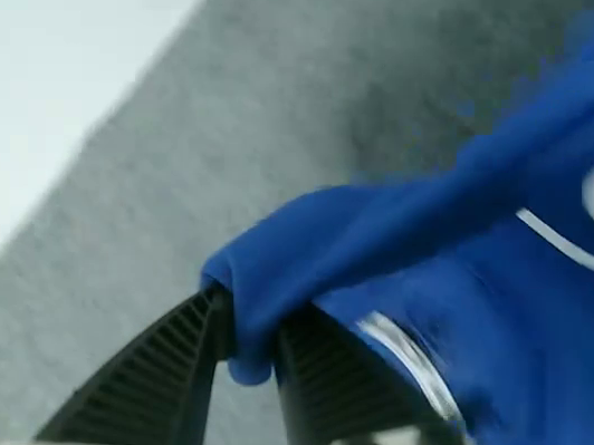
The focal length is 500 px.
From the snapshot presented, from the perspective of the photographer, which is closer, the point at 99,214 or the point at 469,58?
the point at 469,58

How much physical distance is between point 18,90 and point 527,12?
11.36 inches

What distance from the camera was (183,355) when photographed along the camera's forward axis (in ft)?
0.332

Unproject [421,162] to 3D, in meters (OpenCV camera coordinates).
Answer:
(0.060, -0.029, 0.245)

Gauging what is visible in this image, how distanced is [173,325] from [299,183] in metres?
0.169

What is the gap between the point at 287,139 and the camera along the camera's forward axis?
276 mm

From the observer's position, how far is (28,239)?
0.365 meters

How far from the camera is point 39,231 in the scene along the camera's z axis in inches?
14.17

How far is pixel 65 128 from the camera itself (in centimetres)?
33.6

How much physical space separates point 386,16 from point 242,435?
0.767 ft

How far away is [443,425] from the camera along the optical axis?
0.082 meters

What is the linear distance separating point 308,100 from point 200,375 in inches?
7.81

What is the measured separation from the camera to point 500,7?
9.19 inches

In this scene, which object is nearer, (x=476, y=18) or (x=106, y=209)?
(x=476, y=18)

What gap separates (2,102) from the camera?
1.017ft

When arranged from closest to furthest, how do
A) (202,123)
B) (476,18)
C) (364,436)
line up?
(364,436), (476,18), (202,123)

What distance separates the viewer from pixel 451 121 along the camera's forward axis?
240 mm

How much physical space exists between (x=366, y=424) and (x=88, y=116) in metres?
0.312

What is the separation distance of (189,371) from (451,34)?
0.689 ft

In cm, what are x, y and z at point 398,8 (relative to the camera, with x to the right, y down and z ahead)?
(5.1, -10.8, 25.3)

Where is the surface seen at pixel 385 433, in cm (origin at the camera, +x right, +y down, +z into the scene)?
(1.4, 3.3, 8.1)

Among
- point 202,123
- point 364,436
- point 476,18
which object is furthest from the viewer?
point 202,123

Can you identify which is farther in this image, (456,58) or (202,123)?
(202,123)
